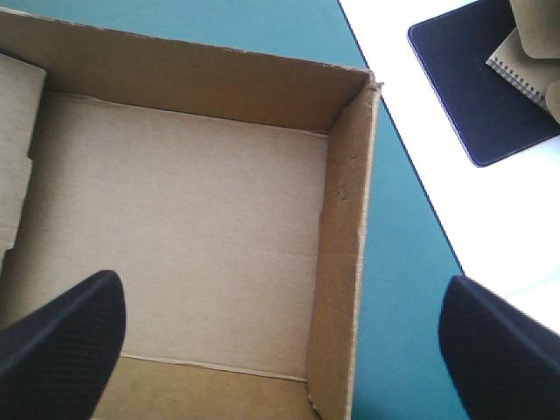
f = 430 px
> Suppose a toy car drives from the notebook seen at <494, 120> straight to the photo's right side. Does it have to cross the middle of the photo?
No.
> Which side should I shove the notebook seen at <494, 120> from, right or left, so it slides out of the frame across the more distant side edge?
Right.
